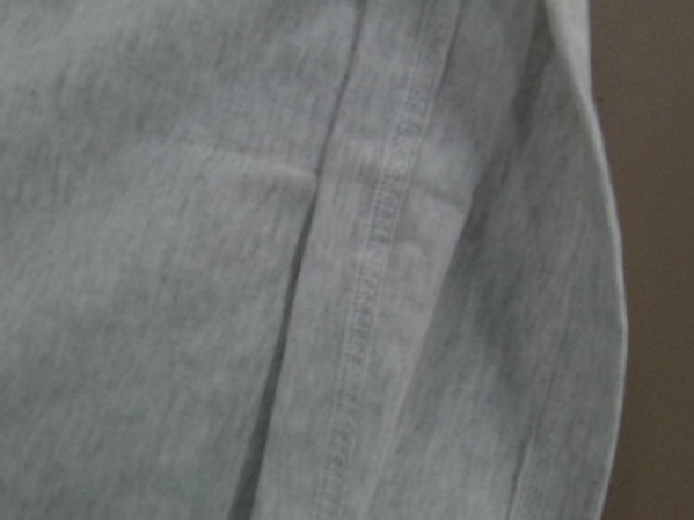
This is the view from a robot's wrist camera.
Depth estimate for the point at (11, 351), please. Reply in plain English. Looking through the camera, the point at (11, 351) is about 136 millimetres away.
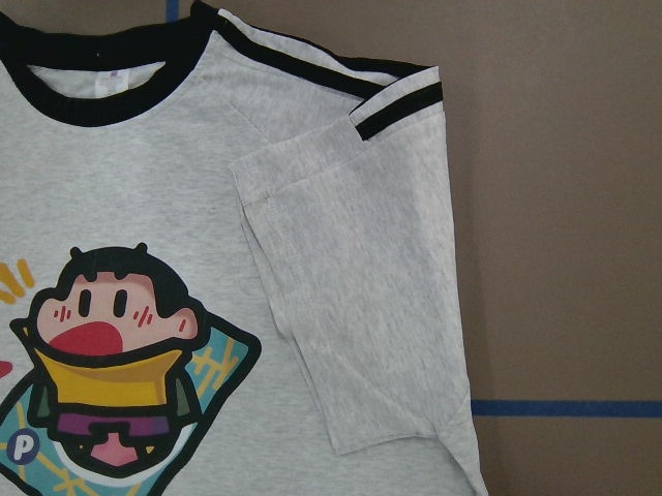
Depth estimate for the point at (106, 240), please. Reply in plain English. Looking through the camera, the point at (106, 240) is about 345 millimetres away.
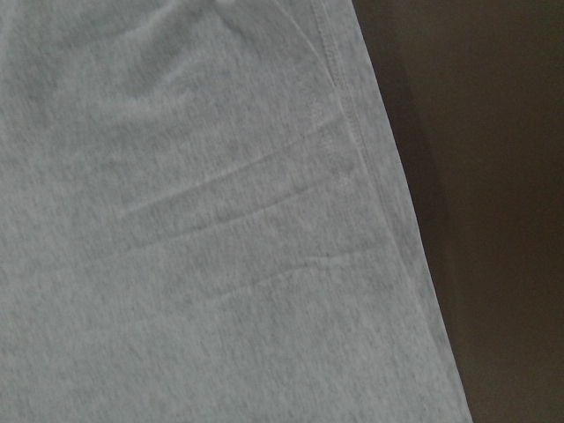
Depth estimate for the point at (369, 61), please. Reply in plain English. Looking through the camera, the point at (369, 61) is about 220 millimetres away.
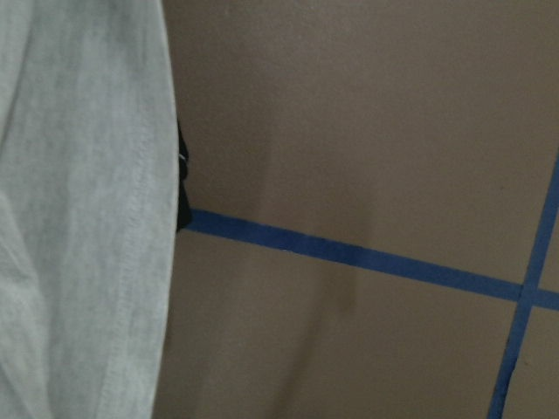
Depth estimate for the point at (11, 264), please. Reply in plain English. Looking through the camera, the point at (11, 264) is about 157 millimetres away.
